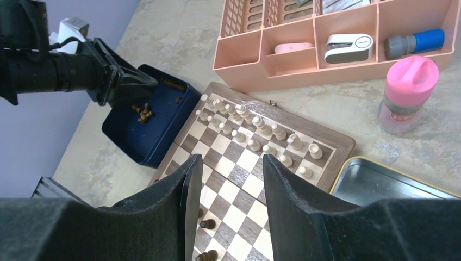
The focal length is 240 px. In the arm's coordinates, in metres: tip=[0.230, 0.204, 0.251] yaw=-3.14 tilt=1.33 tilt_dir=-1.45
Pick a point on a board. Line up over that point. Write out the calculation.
Board: at (232, 196)
Where the gripper would land: (307, 202)
Error right in the picture ≈ -0.109 m
Error up in the picture ≈ 0.013 m
Picture right, in the arm's axes = (cos(yaw), sin(yaw)) = (cos(-3.14), sin(-3.14)) = (-1.000, -0.002)
Picture up, in the arm's axes = (-sin(yaw), cos(yaw)) = (0.002, -1.000)
Move = error right × picture right + error up × picture up = -0.109 × (-1.000, -0.002) + 0.013 × (0.002, -1.000) = (0.109, -0.013) m
Target = tip + move = (0.230, 0.204) + (0.109, -0.013) = (0.339, 0.191) m
Distance to move = √(0.109² + (-0.013)²) = 0.110 m
Lined up to begin with (within 0.02 m)? 0.110 ≥ 0.02, so no
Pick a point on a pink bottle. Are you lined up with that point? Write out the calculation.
Pink bottle: at (413, 73)
Where the gripper would land: (307, 202)
Error right in the picture ≈ 0.136 m
Error up in the picture ≈ 0.094 m
Picture right, in the arm's axes = (cos(yaw), sin(yaw)) = (cos(-3.14), sin(-3.14)) = (-1.000, -0.002)
Picture up, in the arm's axes = (-sin(yaw), cos(yaw)) = (0.002, -1.000)
Move = error right × picture right + error up × picture up = 0.136 × (-1.000, -0.002) + 0.094 × (0.002, -1.000) = (-0.136, -0.094) m
Target = tip + move = (0.230, 0.204) + (-0.136, -0.094) = (0.094, 0.110) m
Distance to move = √((-0.136)² + (-0.094)²) = 0.165 m
Lined up (within 0.02 m)? 0.165 ≥ 0.02, so no
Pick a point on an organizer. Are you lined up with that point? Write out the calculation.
Organizer: at (263, 24)
Where the gripper would land: (307, 202)
Error right in the picture ≈ -0.018 m
Error up in the picture ≈ 0.268 m
Picture right, in the arm's axes = (cos(yaw), sin(yaw)) = (cos(-3.14), sin(-3.14)) = (-1.000, -0.002)
Picture up, in the arm's axes = (-sin(yaw), cos(yaw)) = (0.002, -1.000)
Move = error right × picture right + error up × picture up = -0.018 × (-1.000, -0.002) + 0.268 × (0.002, -1.000) = (0.019, -0.268) m
Target = tip + move = (0.230, 0.204) + (0.019, -0.268) = (0.249, -0.064) m
Distance to move = √(0.019² + (-0.268)²) = 0.269 m
Lined up (within 0.02 m)? 0.269 ≥ 0.02, so no
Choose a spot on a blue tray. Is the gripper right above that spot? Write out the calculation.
Blue tray: at (143, 140)
Where the gripper would land: (307, 202)
Error right in the picture ≈ -0.347 m
Error up in the picture ≈ 0.158 m
Picture right, in the arm's axes = (cos(yaw), sin(yaw)) = (cos(-3.14), sin(-3.14)) = (-1.000, -0.002)
Picture up, in the arm's axes = (-sin(yaw), cos(yaw)) = (0.002, -1.000)
Move = error right × picture right + error up × picture up = -0.347 × (-1.000, -0.002) + 0.158 × (0.002, -1.000) = (0.347, -0.157) m
Target = tip + move = (0.230, 0.204) + (0.347, -0.157) = (0.577, 0.047) m
Distance to move = √(0.347² + (-0.157)²) = 0.381 m
Lined up (within 0.02 m)? 0.381 ≥ 0.02, so no
